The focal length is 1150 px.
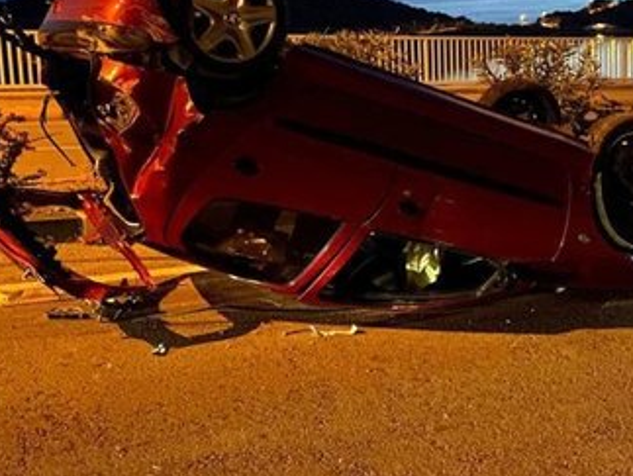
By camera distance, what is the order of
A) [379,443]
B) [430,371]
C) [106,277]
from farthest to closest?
[106,277] > [430,371] > [379,443]

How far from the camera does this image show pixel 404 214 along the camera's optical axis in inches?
218

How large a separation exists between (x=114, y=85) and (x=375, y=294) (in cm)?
180

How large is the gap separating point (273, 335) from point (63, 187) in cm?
498

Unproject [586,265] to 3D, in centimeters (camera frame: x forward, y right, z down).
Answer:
(633, 150, 15)

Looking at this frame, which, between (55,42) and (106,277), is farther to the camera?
(106,277)

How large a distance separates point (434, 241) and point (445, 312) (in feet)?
2.04

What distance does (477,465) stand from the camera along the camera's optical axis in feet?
14.1

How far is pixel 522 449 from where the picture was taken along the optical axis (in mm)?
4464

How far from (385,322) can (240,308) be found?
81cm

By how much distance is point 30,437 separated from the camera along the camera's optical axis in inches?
179

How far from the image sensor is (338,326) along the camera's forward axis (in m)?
6.04

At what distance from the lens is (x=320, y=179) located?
5.26 meters

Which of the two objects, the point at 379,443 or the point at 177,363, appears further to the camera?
the point at 177,363

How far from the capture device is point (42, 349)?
5.64 m

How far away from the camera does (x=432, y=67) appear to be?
18941mm

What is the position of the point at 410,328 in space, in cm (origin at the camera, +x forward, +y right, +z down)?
(602, 49, 47)

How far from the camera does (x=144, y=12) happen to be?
473 cm

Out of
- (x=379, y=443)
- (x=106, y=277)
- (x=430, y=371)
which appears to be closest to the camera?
(x=379, y=443)

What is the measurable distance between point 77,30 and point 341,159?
1.32m

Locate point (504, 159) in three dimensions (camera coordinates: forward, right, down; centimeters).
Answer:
(579, 96, -40)

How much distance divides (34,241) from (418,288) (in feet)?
6.54
